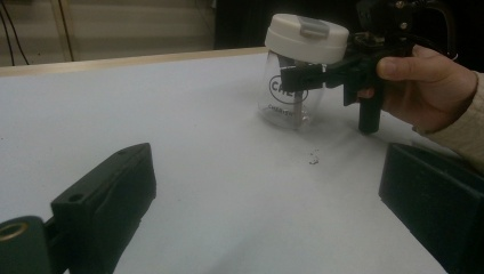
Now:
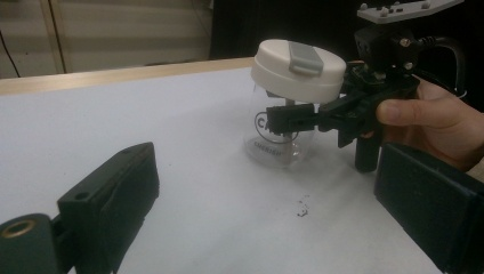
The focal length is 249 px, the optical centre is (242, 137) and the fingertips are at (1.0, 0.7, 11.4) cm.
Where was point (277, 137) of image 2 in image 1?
[290, 98]
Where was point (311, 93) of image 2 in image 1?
[319, 54]
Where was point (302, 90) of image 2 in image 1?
[311, 52]
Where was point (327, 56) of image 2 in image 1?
[332, 25]
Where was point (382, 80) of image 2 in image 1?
[382, 43]
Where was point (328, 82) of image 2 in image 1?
[333, 45]
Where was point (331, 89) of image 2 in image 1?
[336, 51]
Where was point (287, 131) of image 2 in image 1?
[298, 89]
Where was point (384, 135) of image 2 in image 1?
[384, 95]
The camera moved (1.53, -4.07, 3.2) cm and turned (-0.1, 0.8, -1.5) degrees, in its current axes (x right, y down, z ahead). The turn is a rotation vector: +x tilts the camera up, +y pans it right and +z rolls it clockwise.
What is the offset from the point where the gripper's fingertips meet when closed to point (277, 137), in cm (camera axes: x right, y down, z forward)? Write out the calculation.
Same point in image 1: (290, 98)
Lens distortion: small
With the camera's turn undone = (290, 98) rotated by (0.1, -0.8, 1.5) degrees = (287, 99)
Parallax in y = 99 - 137 = -38 px
Pixels from centre = 99 - 137 = -38 px
Depth = (focal length * move down - pixels from centre * move ahead) / parallax = (249 * (-4.07) - (-38) * 3.2) / (-38) = (-1013.43 - (-121.6)) / (-38) = -891.83 / (-38) = 23.5 cm
Right of the camera = (x - centre x) * depth / focal length = (277 - 242) * 23.5 / 249 = 3.3 cm
Down from the camera = (y - centre y) * depth / focal length = (137 - 137) * 23.5 / 249 = 0.0 cm
From the fingertips = (right, down, depth) - fingertips = (3.3, 0.0, 23.5) - (1.0, 0.7, 11.4) = (2.3, -0.7, 12.1) cm
Is that point where the fingertips would close? no
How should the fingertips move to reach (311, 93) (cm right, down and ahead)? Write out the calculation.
Same point in image 1: (319, 54)
Lens distortion: small
With the camera's turn undone = (319, 54) rotated by (0.1, -0.8, 1.5) degrees = (317, 56)
Parallax in y = 56 - 93 = -37 px
Pixels from centre = 56 - 137 = -81 px
Depth = (focal length * move down - pixels from centre * move ahead) / parallax = (249 * (-4.07) - (-81) * 3.2) / (-37) = (-1013.43 - (-259.2)) / (-37) = -754.23 / (-37) = 20.4 cm
Right of the camera = (x - centre x) * depth / focal length = (311 - 242) * 20.4 / 249 = 5.7 cm
Down from the camera = (y - centre y) * depth / focal length = (93 - 137) * 20.4 / 249 = -3.6 cm
From the fingertips = (right, down, depth) - fingertips = (5.7, -3.6, 20.4) - (1.0, 0.7, 11.4) = (4.7, -4.3, 9.0) cm
Is that point where the fingertips would close? no
